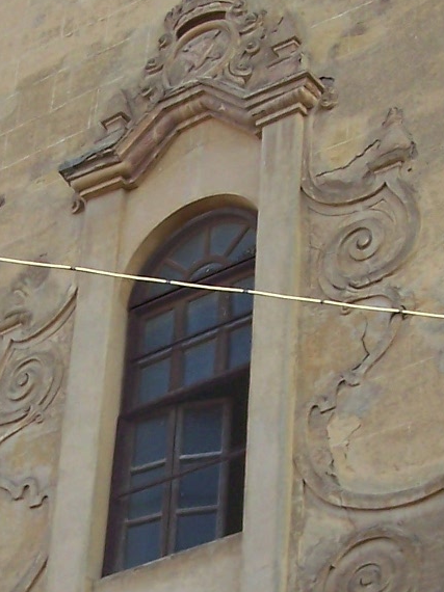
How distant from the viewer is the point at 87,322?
43.9ft

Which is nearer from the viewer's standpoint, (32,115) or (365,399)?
(365,399)

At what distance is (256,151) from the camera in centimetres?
1330

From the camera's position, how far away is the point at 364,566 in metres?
10.9

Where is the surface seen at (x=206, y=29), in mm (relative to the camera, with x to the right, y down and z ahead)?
(-116, -1979, 14315)

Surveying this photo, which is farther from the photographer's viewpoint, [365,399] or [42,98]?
[42,98]

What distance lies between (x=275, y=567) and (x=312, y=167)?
294cm

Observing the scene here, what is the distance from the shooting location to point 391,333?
1170cm

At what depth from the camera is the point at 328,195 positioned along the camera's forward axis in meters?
12.6

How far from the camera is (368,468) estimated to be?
37.1 feet

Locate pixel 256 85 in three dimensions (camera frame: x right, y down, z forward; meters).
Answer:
(0.24, -1.48, 13.56)

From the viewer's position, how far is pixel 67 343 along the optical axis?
1356 cm

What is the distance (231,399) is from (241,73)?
256 cm

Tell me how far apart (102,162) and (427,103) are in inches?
102

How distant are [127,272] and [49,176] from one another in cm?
154

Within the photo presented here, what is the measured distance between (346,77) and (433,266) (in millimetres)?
1959

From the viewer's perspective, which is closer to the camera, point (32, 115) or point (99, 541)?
point (99, 541)

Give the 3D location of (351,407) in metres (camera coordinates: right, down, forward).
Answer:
(0.78, 0.67, 11.62)

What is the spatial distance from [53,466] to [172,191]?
2147 millimetres

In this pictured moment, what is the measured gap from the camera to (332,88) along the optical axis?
1318 cm

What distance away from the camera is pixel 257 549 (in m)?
11.4
